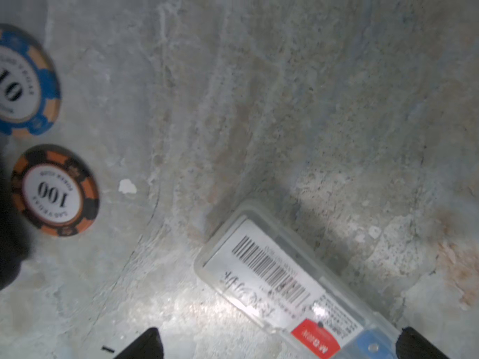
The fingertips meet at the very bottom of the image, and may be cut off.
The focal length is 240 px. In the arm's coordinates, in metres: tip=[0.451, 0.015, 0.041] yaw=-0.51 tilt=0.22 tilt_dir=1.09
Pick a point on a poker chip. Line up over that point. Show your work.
Poker chip: at (54, 190)
Going straight down, the gripper lands at: (275, 314)
Error right in the picture ~ -0.106 m
Error up in the picture ~ 0.052 m
Picture right, in the arm's axes = (cos(yaw), sin(yaw)) = (cos(-0.51), sin(-0.51)) = (0.873, -0.488)
Picture up, in the arm's axes = (-sin(yaw), cos(yaw)) = (0.488, 0.873)
Move = error right * picture right + error up * picture up = -0.106 * (0.873, -0.488) + 0.052 * (0.488, 0.873) = (-0.067, 0.097) m
Goal = tip + move = (0.451, 0.015) + (-0.067, 0.097) = (0.384, 0.112) m
Length of the move = sqrt((-0.067)**2 + 0.097**2) = 0.118 m
Lined up before the move (within 0.02 m)? 0.118 >= 0.02, so no
